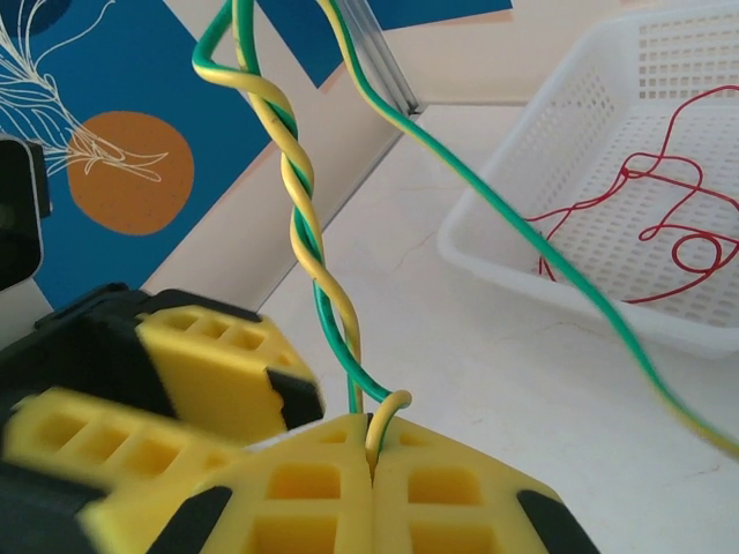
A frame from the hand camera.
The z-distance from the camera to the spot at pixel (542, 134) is 468 millimetres.
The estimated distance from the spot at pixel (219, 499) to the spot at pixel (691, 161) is 518 millimetres.
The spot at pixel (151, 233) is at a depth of 632 millimetres.
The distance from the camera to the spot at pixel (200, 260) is 688 millimetres.
